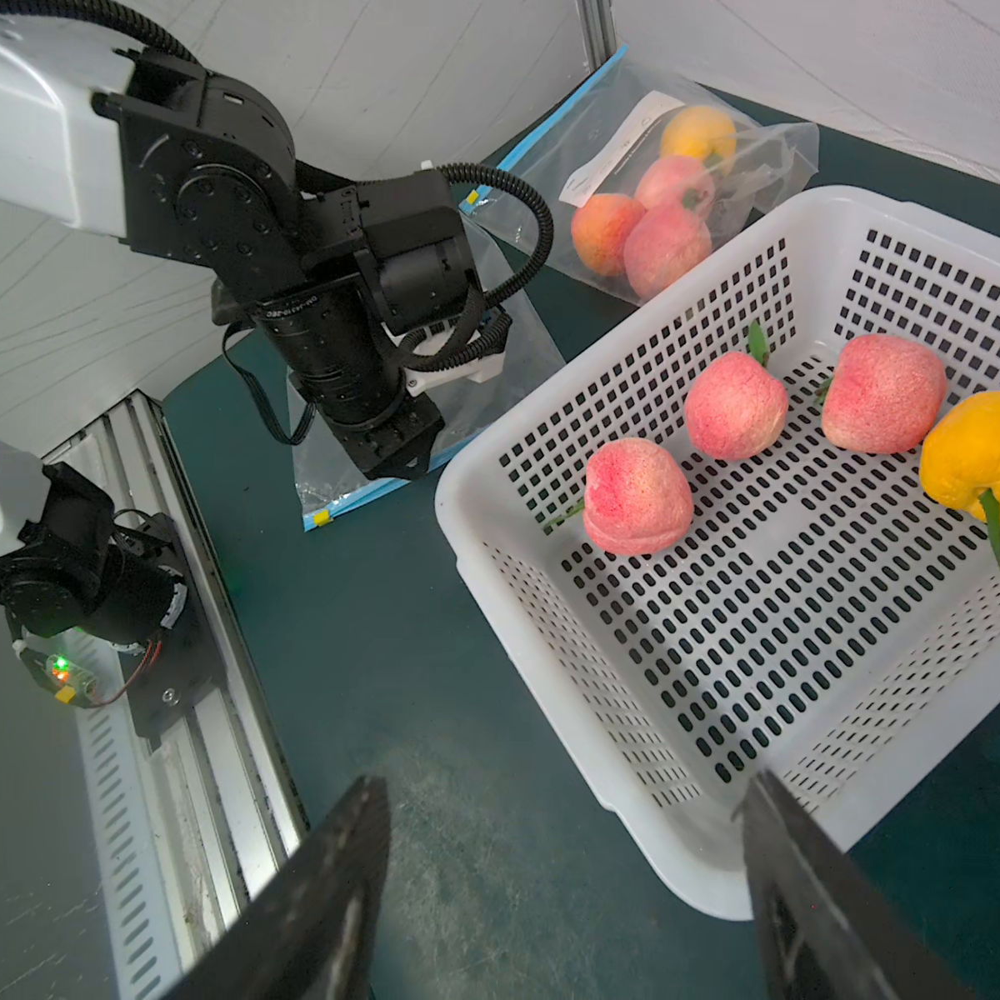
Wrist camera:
**What is the up/down distance the TCP must travel in the tool frame to align with the white perforated basket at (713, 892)?**
It's 138 millimetres down.

**How much more forward travel do the fingers need to be level with the white perforated basket?**
About 67 millimetres, forward only.

**Is the white perforated basket leftward or rightward of the gripper?**
I'd say right.

